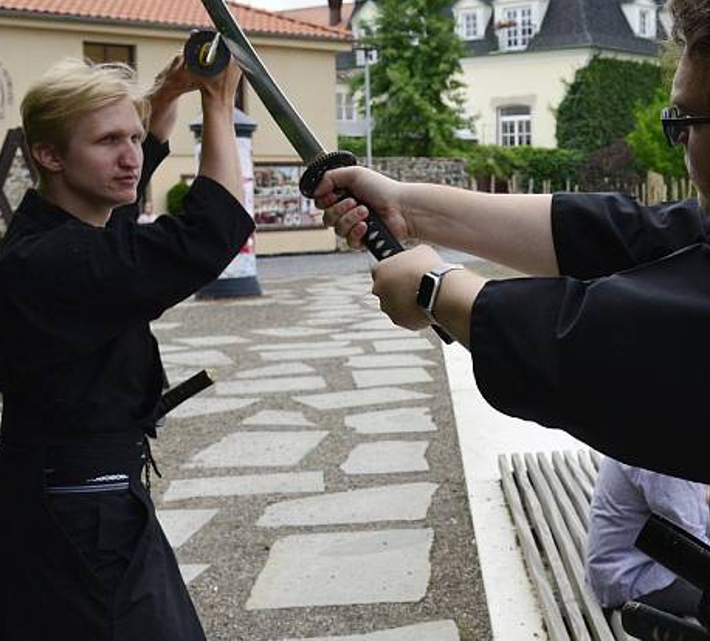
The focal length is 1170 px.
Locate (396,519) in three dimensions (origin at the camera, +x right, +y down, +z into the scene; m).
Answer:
(0.20, 0.96, 5.74)

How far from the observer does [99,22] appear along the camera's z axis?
943 inches

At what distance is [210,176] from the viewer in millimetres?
2468

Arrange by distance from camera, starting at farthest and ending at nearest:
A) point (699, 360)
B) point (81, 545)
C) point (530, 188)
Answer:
point (530, 188)
point (81, 545)
point (699, 360)

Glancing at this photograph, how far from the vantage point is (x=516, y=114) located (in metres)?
47.6

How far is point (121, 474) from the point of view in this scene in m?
2.43

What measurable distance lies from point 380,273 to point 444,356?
9.19 metres

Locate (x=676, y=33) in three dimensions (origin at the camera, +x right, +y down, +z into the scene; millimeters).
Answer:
(466, -415, 1642)

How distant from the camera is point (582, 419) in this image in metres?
1.44

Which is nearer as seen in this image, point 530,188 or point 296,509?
point 296,509

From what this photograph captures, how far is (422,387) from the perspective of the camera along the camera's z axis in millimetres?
9357

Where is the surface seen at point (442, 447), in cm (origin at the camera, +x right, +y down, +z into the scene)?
(54, 78, 723)

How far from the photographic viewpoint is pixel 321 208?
2229mm

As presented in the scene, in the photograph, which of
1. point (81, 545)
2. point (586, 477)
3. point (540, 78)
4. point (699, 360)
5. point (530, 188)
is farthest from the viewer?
point (540, 78)

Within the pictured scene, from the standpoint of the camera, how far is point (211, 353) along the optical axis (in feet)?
37.1

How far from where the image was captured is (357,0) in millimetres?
55273

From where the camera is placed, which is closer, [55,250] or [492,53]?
[55,250]

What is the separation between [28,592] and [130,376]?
0.46m

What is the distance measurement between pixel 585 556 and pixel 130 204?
2122 millimetres

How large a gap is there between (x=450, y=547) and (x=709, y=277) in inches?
158

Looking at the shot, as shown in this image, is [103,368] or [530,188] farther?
[530,188]

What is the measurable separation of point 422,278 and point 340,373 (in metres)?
8.37

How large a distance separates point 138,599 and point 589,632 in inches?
76.0
